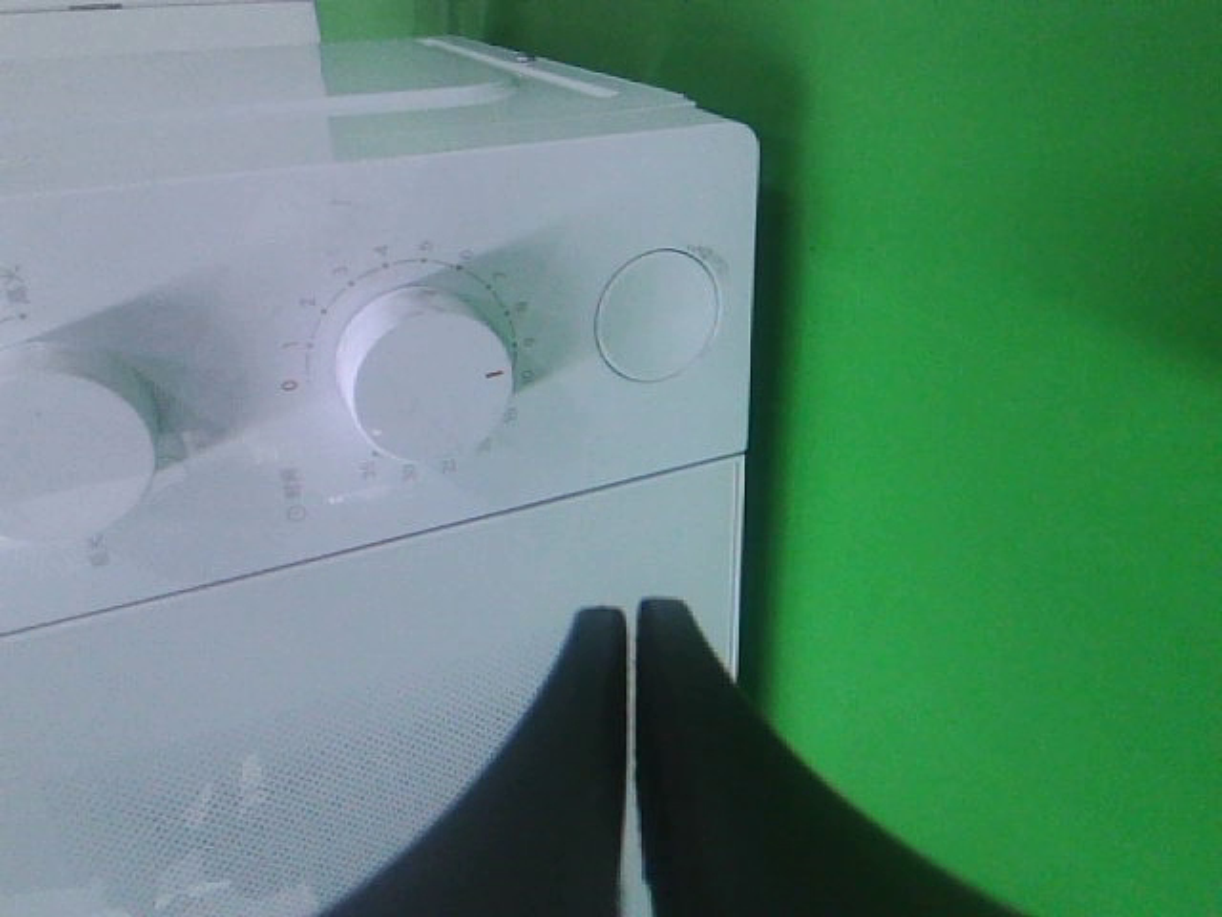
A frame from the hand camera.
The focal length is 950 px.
would the round white button at (655, 323) be more than 0.021 meters across
A. Yes B. No
A
Estimate depth: the round white button at (655, 323).
A. 0.52 meters B. 0.23 meters C. 0.35 meters
B
